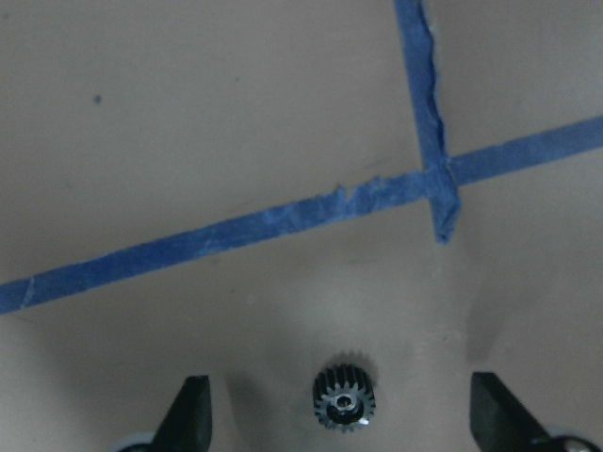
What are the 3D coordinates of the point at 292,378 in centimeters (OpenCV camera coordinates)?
(-0.5, 5.5, 15.5)

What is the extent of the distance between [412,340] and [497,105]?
0.269 feet

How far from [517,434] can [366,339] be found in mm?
54

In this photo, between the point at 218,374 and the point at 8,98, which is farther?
the point at 218,374

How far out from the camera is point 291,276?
0.143 metres

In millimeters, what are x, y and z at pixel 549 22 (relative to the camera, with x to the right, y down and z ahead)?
(69, -57, 122)

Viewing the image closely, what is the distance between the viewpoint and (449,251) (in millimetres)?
143

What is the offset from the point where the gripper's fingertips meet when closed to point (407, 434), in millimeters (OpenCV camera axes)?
(27, 22, 6)

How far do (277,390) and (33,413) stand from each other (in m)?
0.088

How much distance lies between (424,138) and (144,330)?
0.110 metres

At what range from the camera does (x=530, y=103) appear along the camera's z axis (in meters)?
0.129

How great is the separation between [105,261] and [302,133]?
74mm

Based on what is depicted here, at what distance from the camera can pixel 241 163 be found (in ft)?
0.427

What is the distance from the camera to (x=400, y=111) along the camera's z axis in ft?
0.419

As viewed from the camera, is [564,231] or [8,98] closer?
[8,98]

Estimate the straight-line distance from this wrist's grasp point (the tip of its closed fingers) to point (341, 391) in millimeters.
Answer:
7

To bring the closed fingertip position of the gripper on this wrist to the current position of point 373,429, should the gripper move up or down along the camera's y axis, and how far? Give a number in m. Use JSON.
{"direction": "down", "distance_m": 0.019}

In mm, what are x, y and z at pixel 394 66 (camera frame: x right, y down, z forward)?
(25, -45, 124)

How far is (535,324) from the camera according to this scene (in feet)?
0.505

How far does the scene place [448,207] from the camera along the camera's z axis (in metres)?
0.138

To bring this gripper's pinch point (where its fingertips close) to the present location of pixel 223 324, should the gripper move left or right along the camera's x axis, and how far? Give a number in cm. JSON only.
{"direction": "left", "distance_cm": 3.9}

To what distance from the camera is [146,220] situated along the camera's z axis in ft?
0.440

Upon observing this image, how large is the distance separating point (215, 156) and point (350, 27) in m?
0.053

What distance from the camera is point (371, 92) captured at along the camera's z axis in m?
0.126
